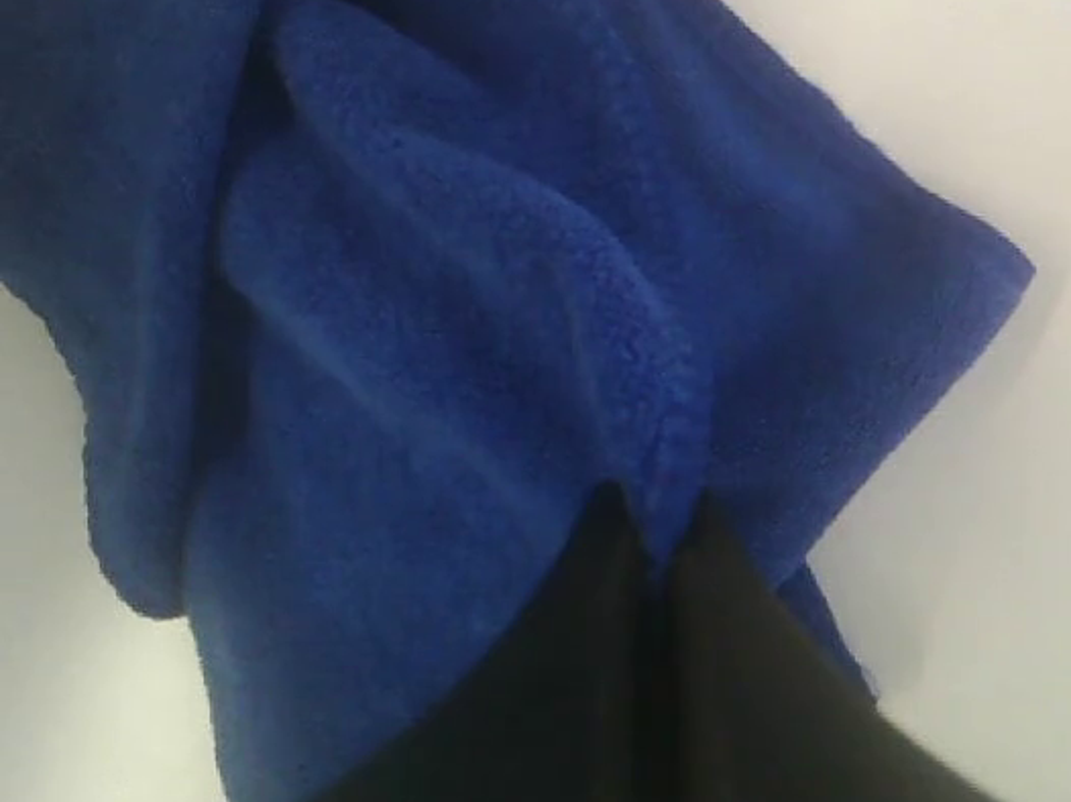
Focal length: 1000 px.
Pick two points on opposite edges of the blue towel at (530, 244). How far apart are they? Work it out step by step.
True span ≈ 16.6 cm
Endpoints: (73, 375), (874, 147)
Span in the image = √((874 - 73)² + (375 - 147)²) = 833 px
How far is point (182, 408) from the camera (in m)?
0.193
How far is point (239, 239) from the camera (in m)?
0.187
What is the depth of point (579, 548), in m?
0.098
